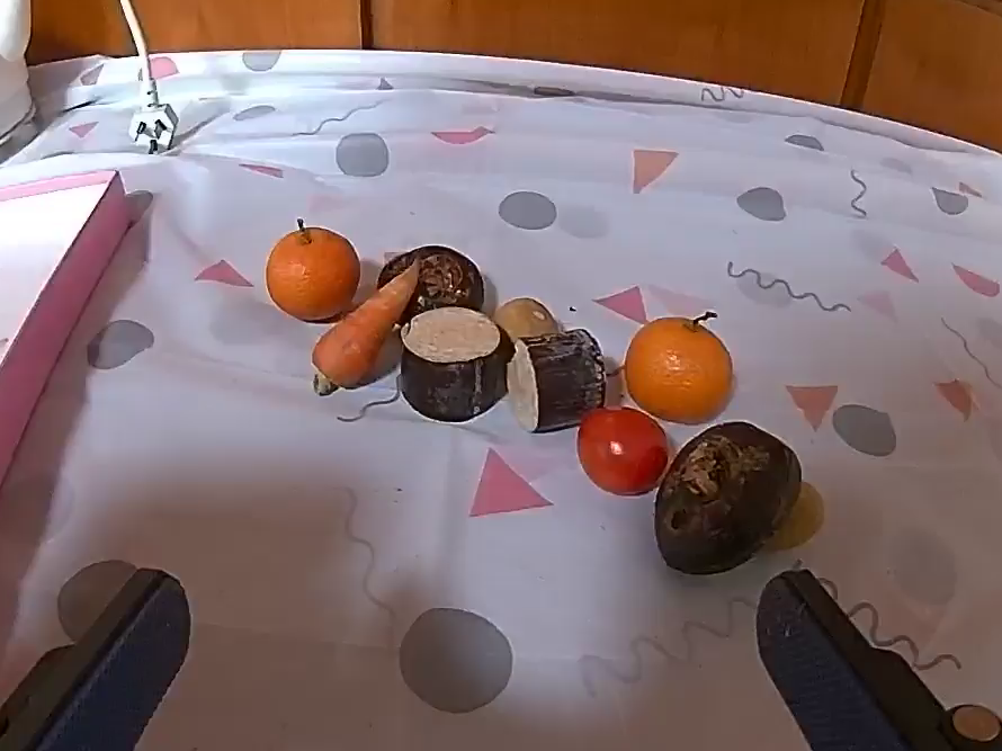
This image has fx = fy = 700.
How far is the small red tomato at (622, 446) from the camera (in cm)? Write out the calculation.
True span: about 2.8 cm
Endpoints: (601, 489), (641, 412)
Span in the image = sqrt((641 - 601)^2 + (489 - 412)^2) = 87 px
Distance = focal length * true span / span in the image = 700 * 2.8 / 87 = 22.5 cm
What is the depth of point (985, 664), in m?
0.16
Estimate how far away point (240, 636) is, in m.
0.17
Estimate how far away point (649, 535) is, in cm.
20.8
